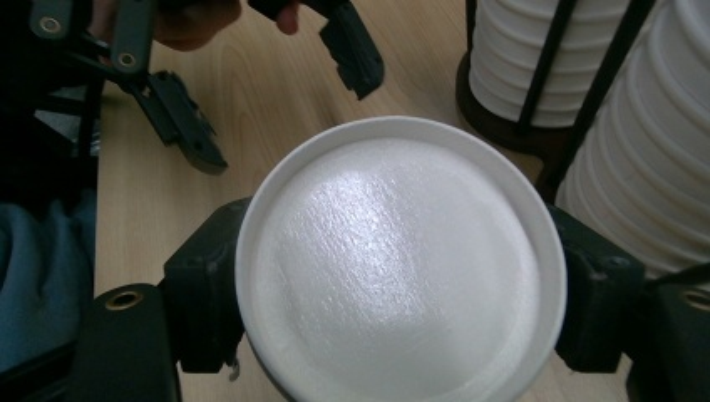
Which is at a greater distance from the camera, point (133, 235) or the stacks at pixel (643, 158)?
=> Point (133, 235).
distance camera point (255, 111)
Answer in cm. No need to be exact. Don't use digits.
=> Twenty-eight centimetres.
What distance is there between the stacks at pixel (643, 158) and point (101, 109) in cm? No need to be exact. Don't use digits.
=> Thirty-nine centimetres.
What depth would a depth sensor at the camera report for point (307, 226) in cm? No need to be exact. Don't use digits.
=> Eight centimetres.
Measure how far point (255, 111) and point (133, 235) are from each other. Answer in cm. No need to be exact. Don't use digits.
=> Twelve centimetres.
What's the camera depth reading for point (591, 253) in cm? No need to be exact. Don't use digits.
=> Seven centimetres.
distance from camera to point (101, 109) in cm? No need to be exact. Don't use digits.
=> Thirty-two centimetres.
